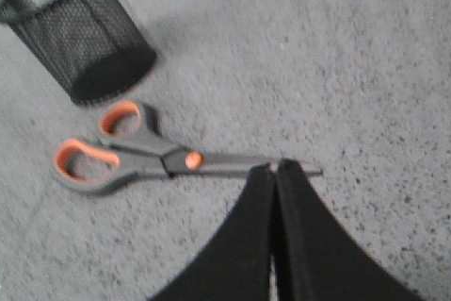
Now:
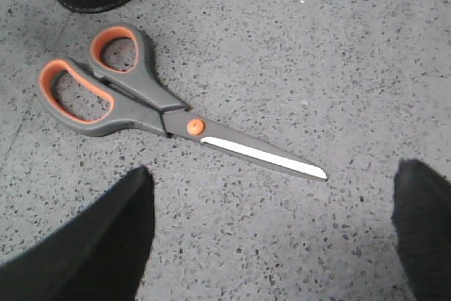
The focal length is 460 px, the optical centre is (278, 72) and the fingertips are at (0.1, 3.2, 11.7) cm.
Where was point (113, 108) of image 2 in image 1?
[119, 165]
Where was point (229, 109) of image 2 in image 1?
[225, 141]
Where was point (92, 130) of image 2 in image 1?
[101, 188]
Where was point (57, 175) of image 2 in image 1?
[70, 236]
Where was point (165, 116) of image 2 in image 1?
[165, 159]
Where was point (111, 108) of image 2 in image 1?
[117, 166]
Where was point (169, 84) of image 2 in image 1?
[170, 136]
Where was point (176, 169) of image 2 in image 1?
[180, 203]
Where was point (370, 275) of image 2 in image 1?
[377, 244]
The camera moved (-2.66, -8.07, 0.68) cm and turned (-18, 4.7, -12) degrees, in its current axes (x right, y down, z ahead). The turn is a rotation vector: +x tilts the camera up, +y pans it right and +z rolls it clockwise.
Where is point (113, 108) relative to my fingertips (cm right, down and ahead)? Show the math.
In image 1: (119, 165)
Lens distortion: small
Corrected for the turn = (119, 165) rotated by (18, -4.7, 12) degrees = (75, -20)
Shift in y = -20 - 108 = -128 px
Pixels from centre = -20 - 72 = -92 px
Depth = (focal length * move down - pixels from centre * move ahead) / shift = (460 * (-8.07) - (-92) * 0.68) / (-128) = (-3712.2 - (-62.56)) / (-128) = -3649.64 / (-128) = 28.5 cm
Right of the camera = (x - centre x) * depth / focal length = (113 - 278) * 28.5 / 460 = -10.2 cm
Down from the camera = (y - centre y) * depth / focal length = (108 - 72) * 28.5 / 460 = 2.2 cm
Offset = (right, down, depth) - fingertips = (-10.2, 2.2, 28.5) - (0.1, 3.2, 11.7) = (-10.3, -1.0, 16.8) cm
If I closed now, would that point be between the fingertips? no
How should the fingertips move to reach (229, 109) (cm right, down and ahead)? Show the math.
In image 1: (225, 141)
Lens distortion: small
Corrected for the turn = (225, 141) rotated by (18, -4.7, 12) degrees = (188, -21)
Shift in y = -21 - 109 = -130 px
Pixels from centre = -21 - 72 = -93 px
Depth = (focal length * move down - pixels from centre * move ahead) / shift = (460 * (-8.07) - (-93) * 0.68) / (-130) = (-3712.2 - (-63.24)) / (-130) = -3648.96 / (-130) = 28.1 cm
Right of the camera = (x - centre x) * depth / focal length = (229 - 278) * 28.1 / 460 = -3.0 cm
Down from the camera = (y - centre y) * depth / focal length = (109 - 72) * 28.1 / 460 = 2.3 cm
Offset = (right, down, depth) - fingertips = (-3.0, 2.3, 28.1) - (0.1, 3.2, 11.7) = (-3.1, -0.9, 16.4) cm
If I closed now, would that point be between the fingertips? no
